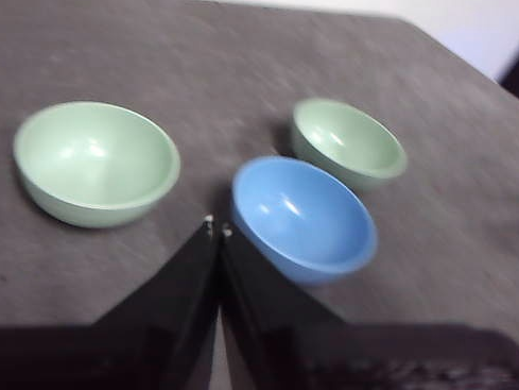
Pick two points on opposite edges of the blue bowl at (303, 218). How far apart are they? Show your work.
True size: about 13.7 cm
Opposite edges: (247, 163), (355, 271)
Apparent size = sqrt((355 - 247)^2 + (271 - 163)^2) = 153 px
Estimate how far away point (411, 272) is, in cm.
50.0
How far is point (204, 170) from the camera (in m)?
0.53
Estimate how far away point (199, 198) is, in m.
0.49
